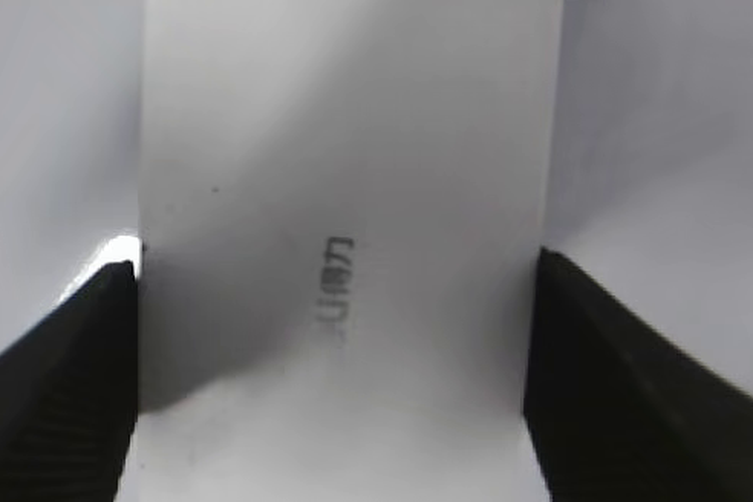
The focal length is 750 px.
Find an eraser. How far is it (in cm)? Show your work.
Position in the image: (349, 117)
Opposite edges: (139, 198), (543, 203)
Size in pixels = √((543 − 139)² + (203 − 198)²) = 404 px
True size ≈ 5.9 cm
Depth = focal length × true size ÷ size in pixels = 750 × 5.9 ÷ 404 = 11.0 cm
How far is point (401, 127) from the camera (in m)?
0.108
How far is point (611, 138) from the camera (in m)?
0.152
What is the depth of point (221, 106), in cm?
10.8
